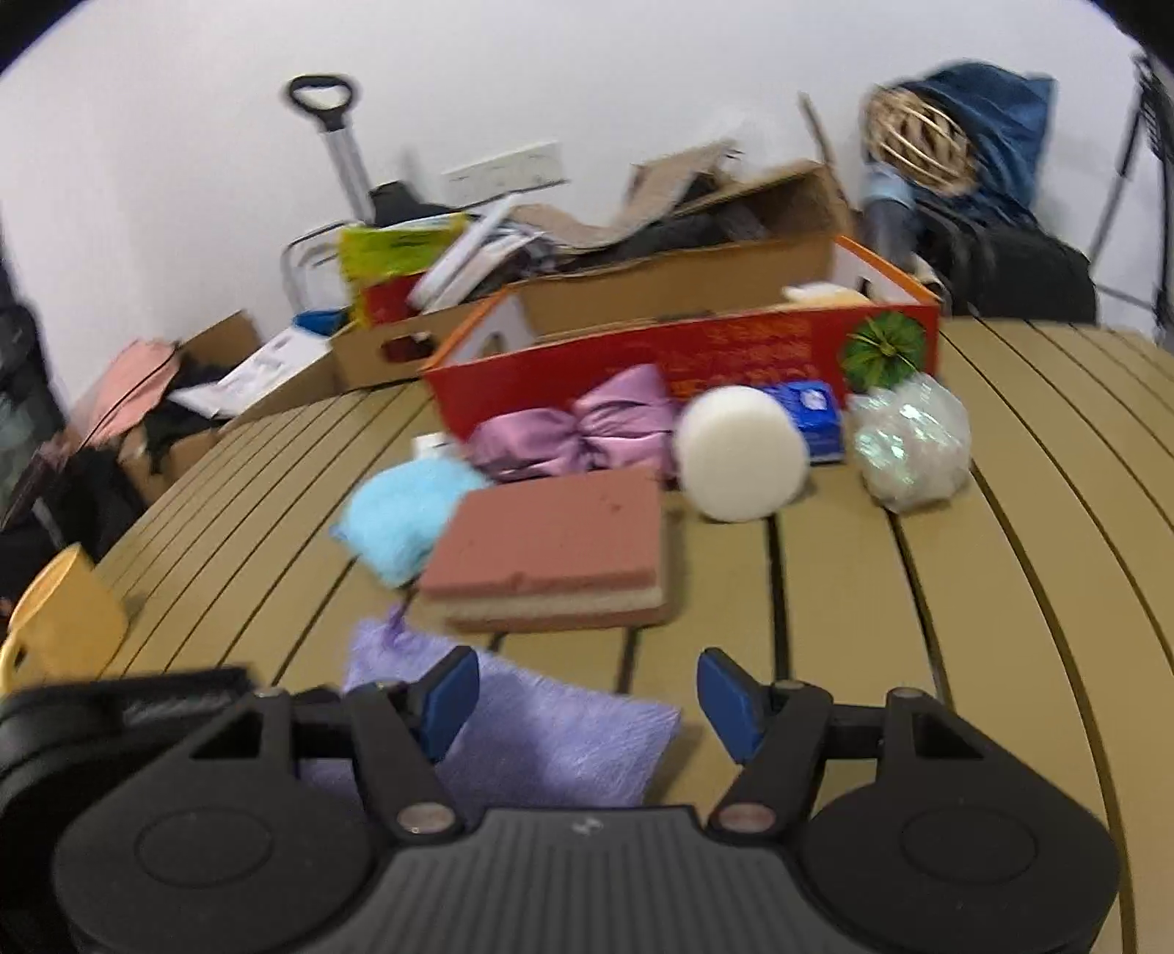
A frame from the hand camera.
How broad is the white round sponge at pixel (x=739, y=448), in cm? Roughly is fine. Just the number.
6
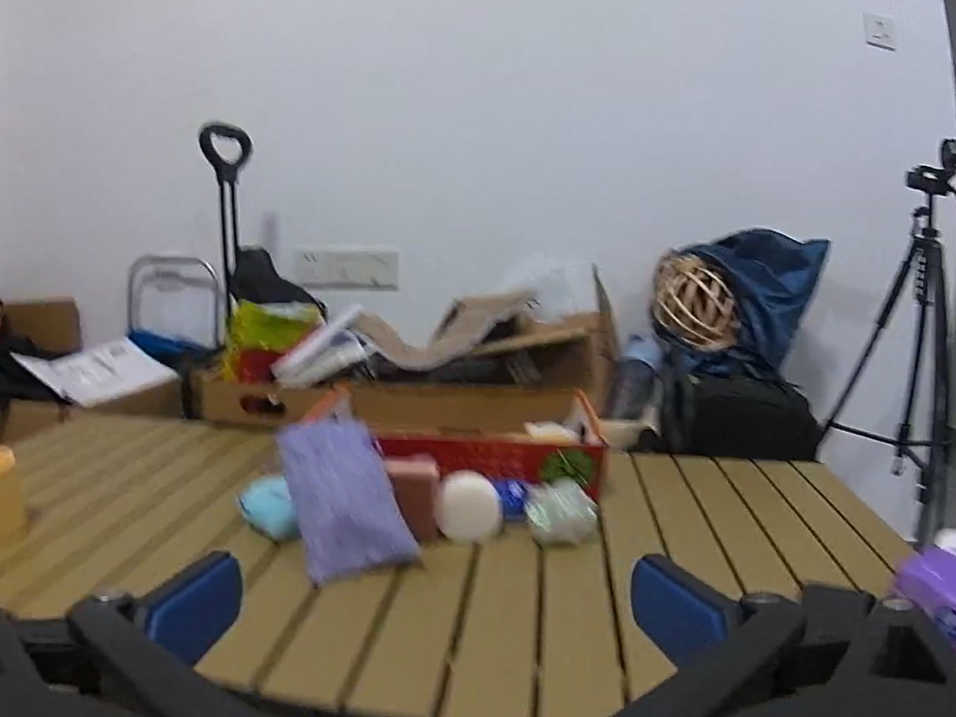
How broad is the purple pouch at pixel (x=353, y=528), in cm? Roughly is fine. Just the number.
8
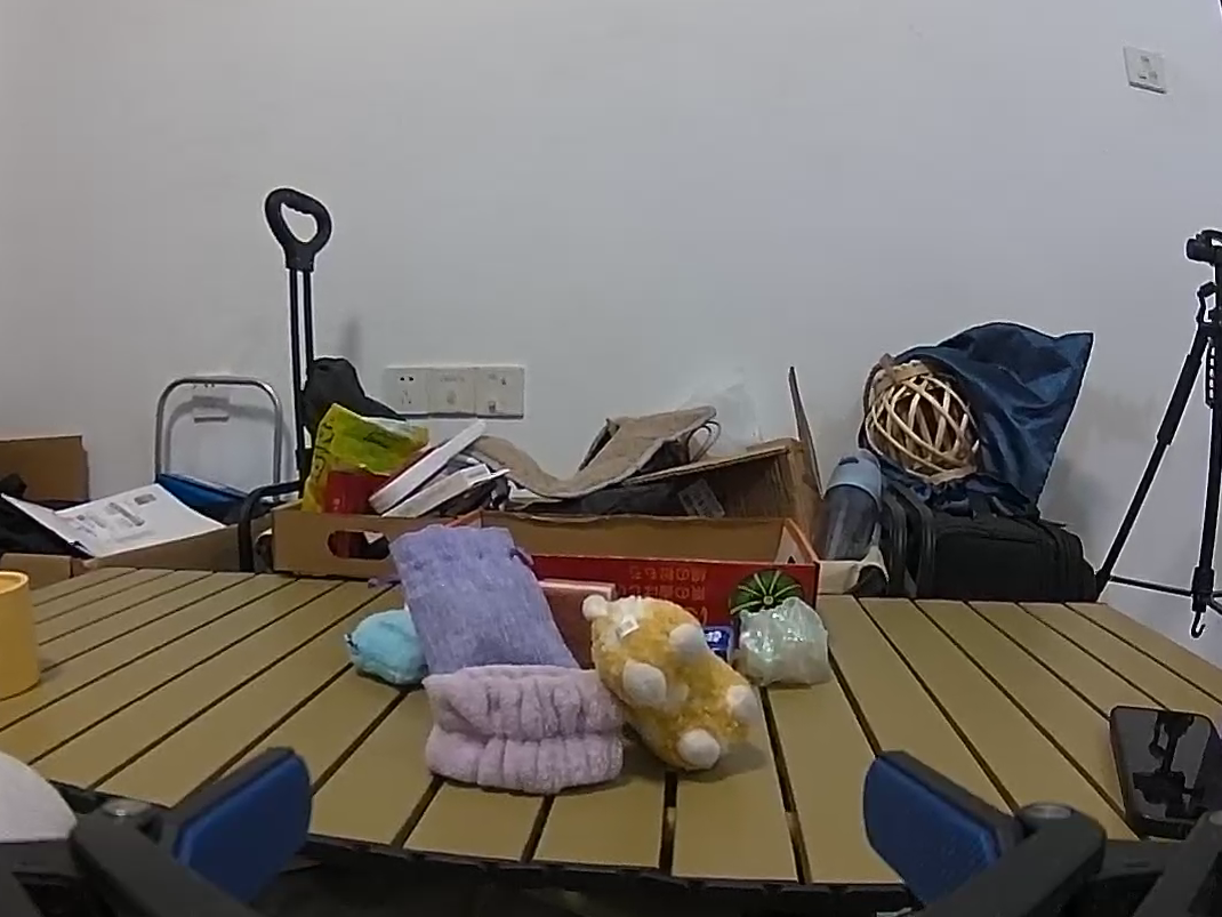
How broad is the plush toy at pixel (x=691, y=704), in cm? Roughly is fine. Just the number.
5
